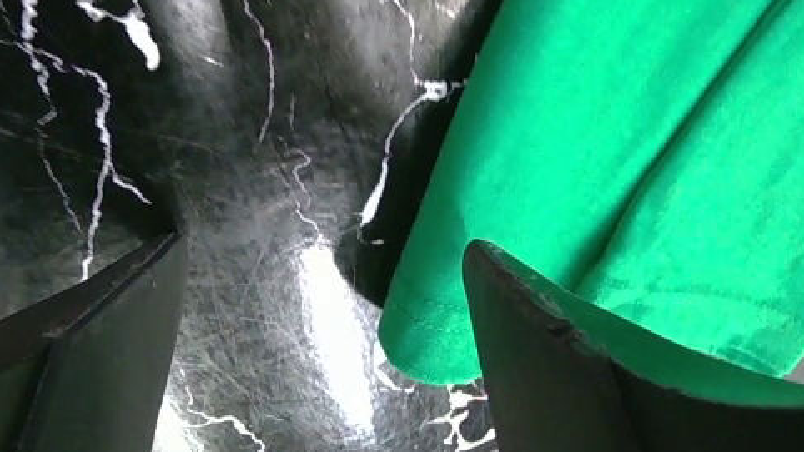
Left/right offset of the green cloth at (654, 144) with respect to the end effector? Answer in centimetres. Right by 9 cm
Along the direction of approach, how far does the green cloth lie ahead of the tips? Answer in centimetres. 4 cm
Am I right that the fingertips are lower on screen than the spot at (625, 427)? No
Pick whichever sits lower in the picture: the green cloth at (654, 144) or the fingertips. The fingertips
